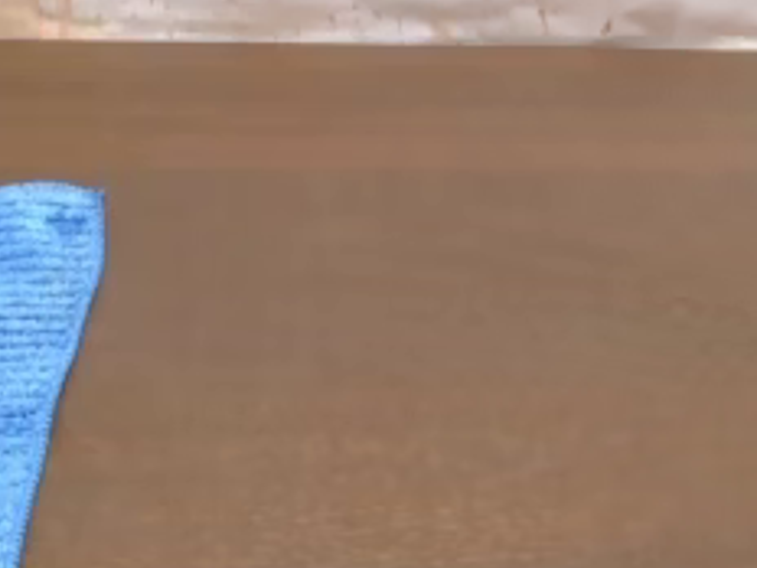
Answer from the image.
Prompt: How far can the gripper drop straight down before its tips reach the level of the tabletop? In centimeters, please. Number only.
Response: 17.4

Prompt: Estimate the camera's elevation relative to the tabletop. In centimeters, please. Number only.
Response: 25.2

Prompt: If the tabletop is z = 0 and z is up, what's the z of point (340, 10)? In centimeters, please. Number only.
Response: 1.8

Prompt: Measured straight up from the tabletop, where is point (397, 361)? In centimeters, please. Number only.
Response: 0.0

